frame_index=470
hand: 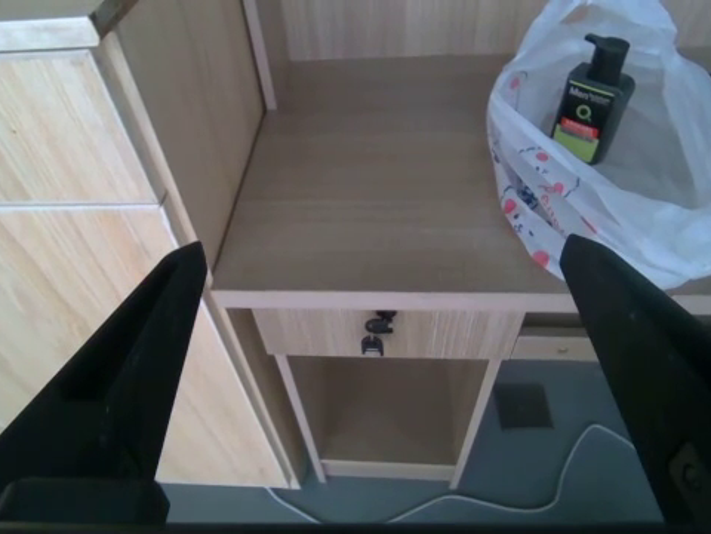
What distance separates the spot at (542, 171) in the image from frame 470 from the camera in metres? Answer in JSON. {"estimate_m": 0.439}
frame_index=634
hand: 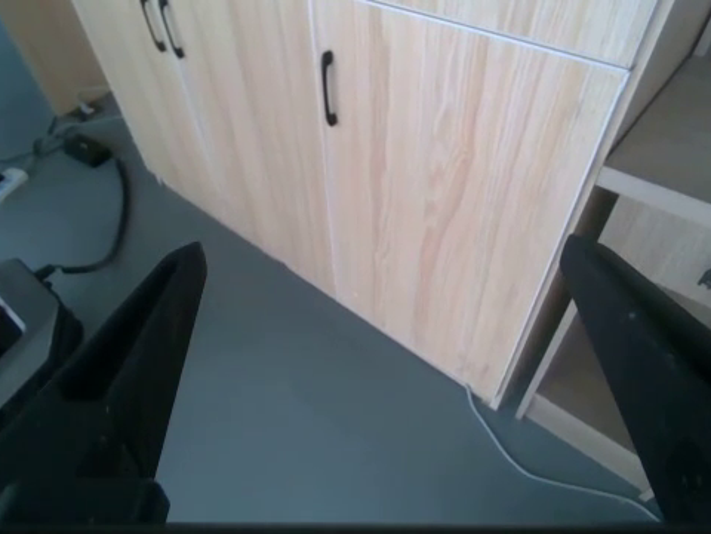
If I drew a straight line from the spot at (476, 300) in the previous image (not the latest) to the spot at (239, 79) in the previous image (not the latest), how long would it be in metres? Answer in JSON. {"estimate_m": 0.355}
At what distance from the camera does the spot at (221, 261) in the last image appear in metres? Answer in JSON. {"estimate_m": 1.253}
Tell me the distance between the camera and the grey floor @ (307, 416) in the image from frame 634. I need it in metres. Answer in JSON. {"estimate_m": 1.006}
